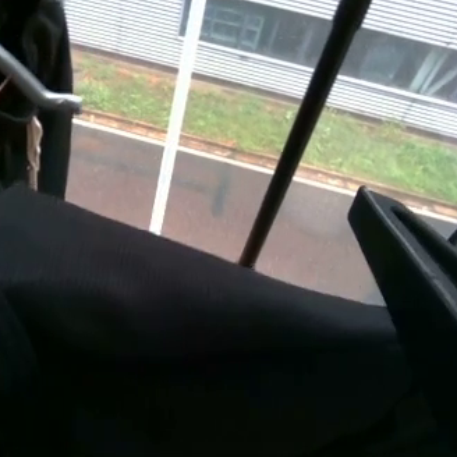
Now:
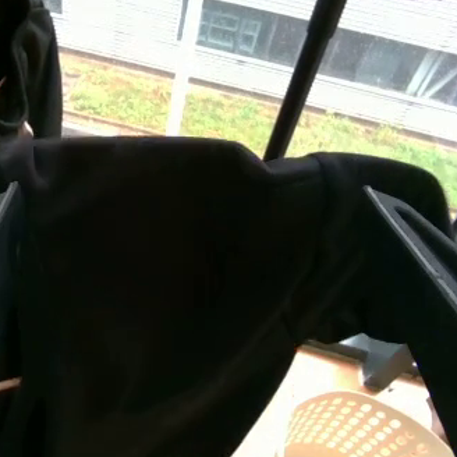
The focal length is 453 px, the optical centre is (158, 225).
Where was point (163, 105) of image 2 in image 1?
[165, 100]
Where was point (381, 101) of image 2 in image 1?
[383, 97]
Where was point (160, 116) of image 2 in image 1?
[163, 111]
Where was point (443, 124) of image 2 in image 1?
[449, 122]
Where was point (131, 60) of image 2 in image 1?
[134, 55]
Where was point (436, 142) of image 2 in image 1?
[440, 140]
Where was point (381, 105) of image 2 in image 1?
[383, 101]
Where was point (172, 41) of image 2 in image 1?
[174, 36]
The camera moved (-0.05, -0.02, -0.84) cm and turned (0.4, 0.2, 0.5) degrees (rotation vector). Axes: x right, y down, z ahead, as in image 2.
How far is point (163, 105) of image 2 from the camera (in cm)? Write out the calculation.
Same point in image 1: (165, 100)
Lens distortion: small
Corrected for the turn = (165, 100) rotated by (-0.4, -0.2, -0.5) degrees = (162, 103)
Shift in y = 103 - 105 = -2 px, too small to triangulate
Depth ≈ 109.3 cm
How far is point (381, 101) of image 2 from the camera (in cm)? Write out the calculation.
Same point in image 1: (383, 97)
Lens distortion: small
Corrected for the turn = (383, 97) rotated by (-0.4, -0.2, -0.5) degrees = (379, 99)
Shift in x = 379 - 381 = -2 px, too small to triangulate
Depth ≈ 97.3 cm
